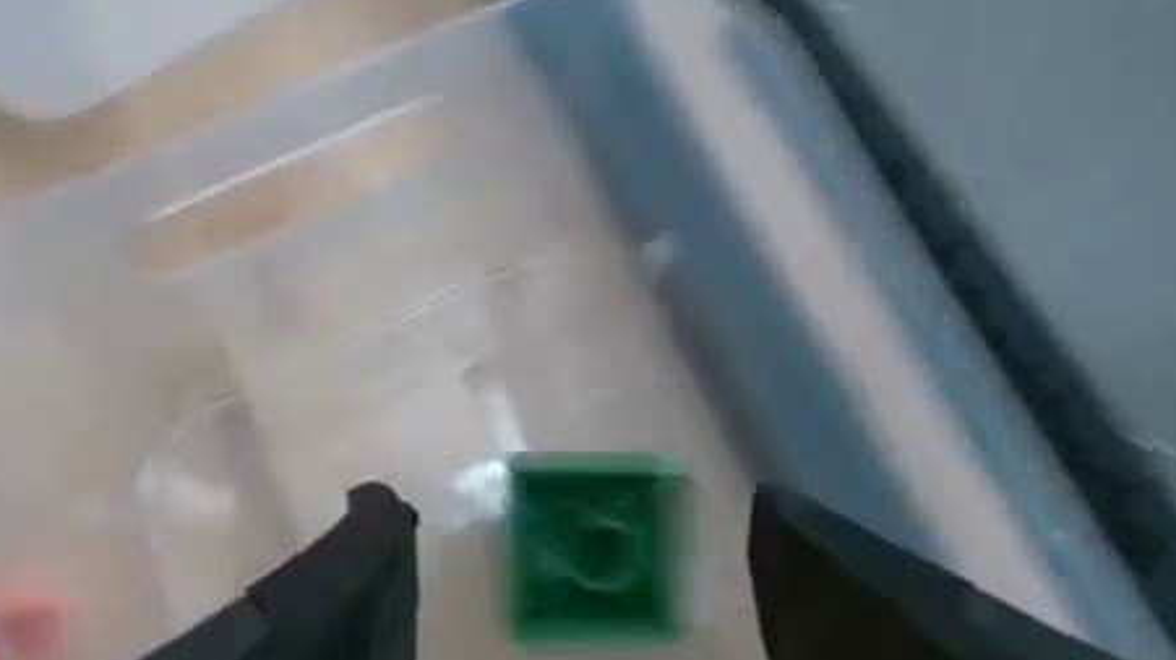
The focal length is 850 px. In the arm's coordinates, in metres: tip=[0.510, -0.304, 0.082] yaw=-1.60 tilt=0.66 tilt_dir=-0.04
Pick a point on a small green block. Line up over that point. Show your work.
Small green block: at (593, 543)
Where the gripper would land: (552, 563)
Error right in the image ~ 0.008 m
Error up in the image ~ 0.003 m
Image right, in the arm's axes = (cos(yaw), sin(yaw)) = (cos(-1.60), sin(-1.60)) = (-0.029, -1.000)
Image up, in the arm's axes = (-sin(yaw), cos(yaw)) = (1.000, -0.029)
Move = error right * image right + error up * image up = 0.008 * (-0.029, -1.000) + 0.003 * (1.000, -0.029) = (0.003, -0.008) m
New position = tip + move = (0.510, -0.304) + (0.003, -0.008) = (0.513, -0.312) m
Length of the move = sqrt(0.003**2 + (-0.008)**2) = 0.009 m
Lined up already (within 0.02 m)? 0.009 < 0.02, so yes
